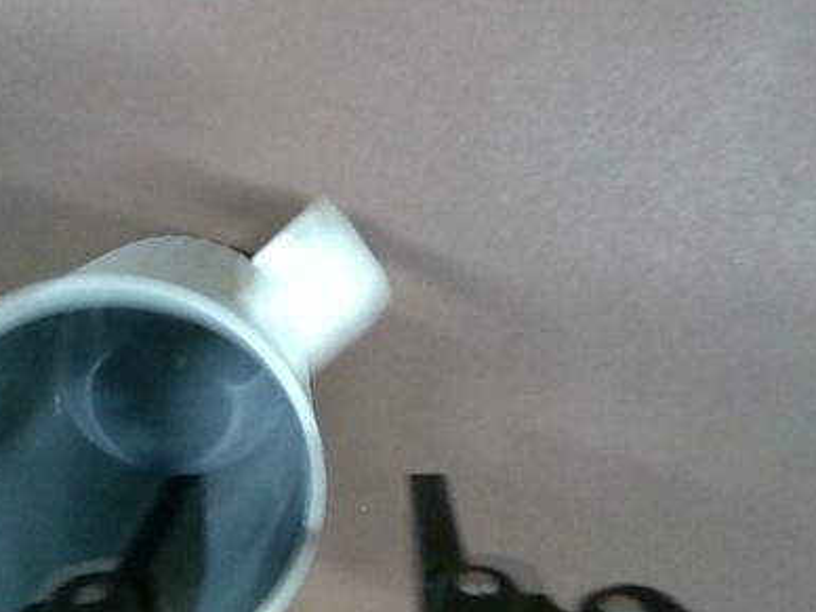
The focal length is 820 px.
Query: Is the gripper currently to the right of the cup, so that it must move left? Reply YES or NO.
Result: YES
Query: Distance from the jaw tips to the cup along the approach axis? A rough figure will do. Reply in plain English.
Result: Approx. 6 centimetres.
